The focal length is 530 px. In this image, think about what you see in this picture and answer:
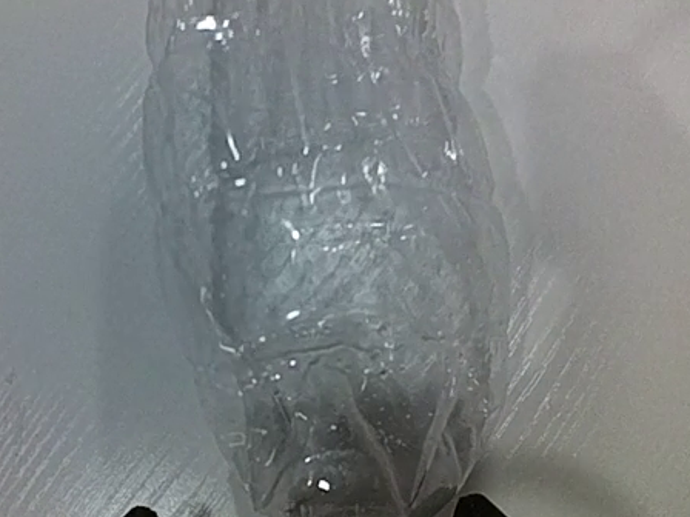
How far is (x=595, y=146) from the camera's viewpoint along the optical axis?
126 millimetres

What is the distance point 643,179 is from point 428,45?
0.066 metres

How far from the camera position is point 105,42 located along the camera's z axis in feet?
0.467

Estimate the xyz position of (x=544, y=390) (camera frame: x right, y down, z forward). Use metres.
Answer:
(0.047, 0.031, 0.116)

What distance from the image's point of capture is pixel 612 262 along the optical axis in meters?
0.120

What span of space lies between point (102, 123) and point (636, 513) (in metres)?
0.178

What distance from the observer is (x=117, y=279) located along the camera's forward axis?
0.128m

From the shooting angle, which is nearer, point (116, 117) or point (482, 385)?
point (482, 385)

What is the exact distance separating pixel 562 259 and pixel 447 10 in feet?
0.241

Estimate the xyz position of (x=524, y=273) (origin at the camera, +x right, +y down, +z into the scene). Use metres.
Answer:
(0.043, 0.003, 0.121)

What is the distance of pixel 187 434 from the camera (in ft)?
0.394

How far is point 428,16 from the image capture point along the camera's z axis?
134 millimetres

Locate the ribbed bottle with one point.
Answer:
(316, 242)

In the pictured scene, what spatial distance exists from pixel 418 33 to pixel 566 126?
4.6 centimetres

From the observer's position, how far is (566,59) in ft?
0.427

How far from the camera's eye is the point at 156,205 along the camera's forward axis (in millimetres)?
130
